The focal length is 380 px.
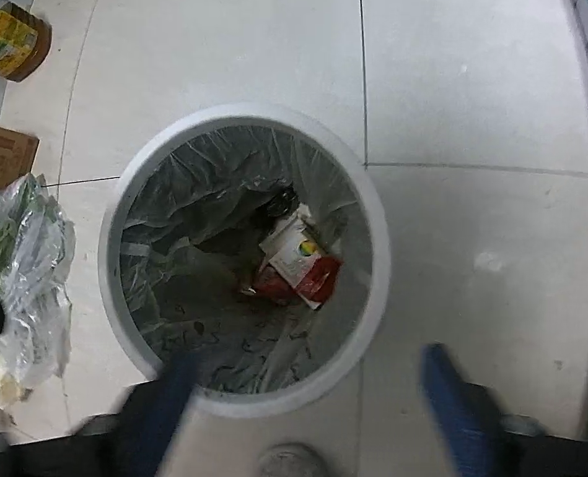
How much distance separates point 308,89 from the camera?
1.739 ft

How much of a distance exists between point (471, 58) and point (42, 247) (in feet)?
2.535

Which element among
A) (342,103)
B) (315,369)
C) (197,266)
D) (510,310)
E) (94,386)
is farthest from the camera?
(94,386)

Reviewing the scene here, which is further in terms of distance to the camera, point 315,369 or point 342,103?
point 342,103

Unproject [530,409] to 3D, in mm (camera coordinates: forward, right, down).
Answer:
(435, 339, 245)

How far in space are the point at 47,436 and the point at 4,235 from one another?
1.487 ft

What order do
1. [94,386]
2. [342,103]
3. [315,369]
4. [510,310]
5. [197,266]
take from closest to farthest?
[315,369], [197,266], [510,310], [342,103], [94,386]

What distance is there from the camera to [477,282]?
1.528ft

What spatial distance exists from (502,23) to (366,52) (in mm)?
229

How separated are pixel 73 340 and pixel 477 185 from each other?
0.729 m

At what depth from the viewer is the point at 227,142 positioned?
1.074 feet

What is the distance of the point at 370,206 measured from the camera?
0.247 m

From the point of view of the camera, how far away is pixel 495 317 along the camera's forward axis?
45.7 cm

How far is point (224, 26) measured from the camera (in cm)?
57.1

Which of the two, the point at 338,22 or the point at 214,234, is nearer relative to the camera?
the point at 214,234

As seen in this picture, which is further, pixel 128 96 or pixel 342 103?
pixel 128 96

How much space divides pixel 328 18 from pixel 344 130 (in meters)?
0.195

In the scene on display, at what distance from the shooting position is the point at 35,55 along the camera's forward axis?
2.174ft

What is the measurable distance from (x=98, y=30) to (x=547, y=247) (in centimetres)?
90.9

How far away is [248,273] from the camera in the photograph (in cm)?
48.7

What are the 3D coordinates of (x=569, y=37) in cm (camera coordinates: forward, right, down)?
(43.5, 43.9, -33.0)

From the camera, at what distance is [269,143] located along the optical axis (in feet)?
1.058

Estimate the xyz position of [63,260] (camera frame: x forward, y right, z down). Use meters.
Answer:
(0.615, -0.425, 0.038)
